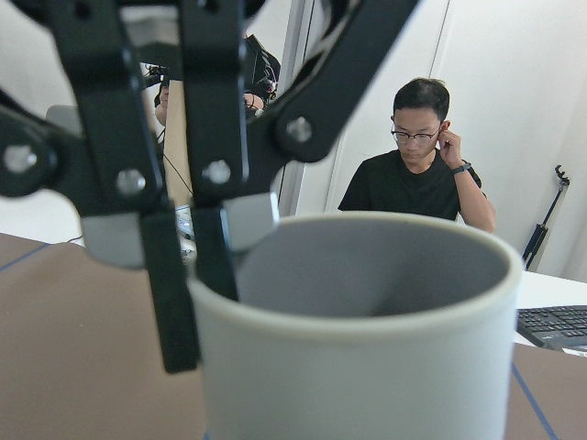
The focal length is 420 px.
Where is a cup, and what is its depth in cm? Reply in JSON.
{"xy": [370, 329], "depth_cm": 7.7}
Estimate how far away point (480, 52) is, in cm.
227.4
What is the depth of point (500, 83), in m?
2.310
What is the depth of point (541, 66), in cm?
226.7
